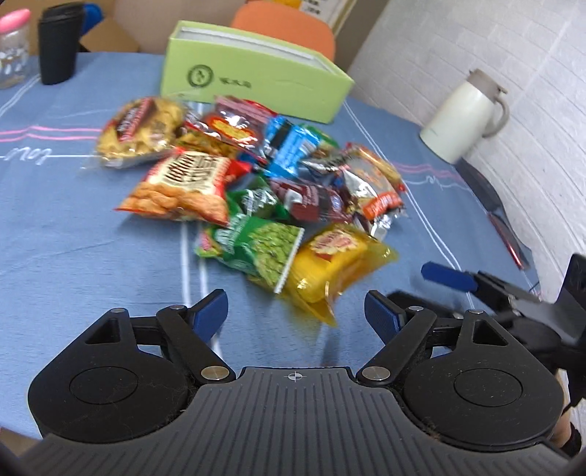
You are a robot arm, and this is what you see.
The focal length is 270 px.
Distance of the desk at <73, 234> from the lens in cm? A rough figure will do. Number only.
16

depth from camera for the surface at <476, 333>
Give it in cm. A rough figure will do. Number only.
8

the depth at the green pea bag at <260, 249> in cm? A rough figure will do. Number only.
18

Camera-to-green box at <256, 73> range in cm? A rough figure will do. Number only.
33

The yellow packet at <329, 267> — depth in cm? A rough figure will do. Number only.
19

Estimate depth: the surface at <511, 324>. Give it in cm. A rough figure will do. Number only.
13

